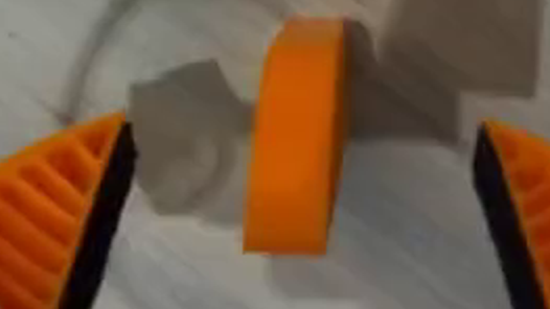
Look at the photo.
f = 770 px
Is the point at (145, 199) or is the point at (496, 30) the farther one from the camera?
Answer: the point at (145, 199)
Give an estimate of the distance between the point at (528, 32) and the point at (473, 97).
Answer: 2.7 cm
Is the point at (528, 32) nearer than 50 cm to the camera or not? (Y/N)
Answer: Y
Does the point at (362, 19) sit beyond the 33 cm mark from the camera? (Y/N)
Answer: N
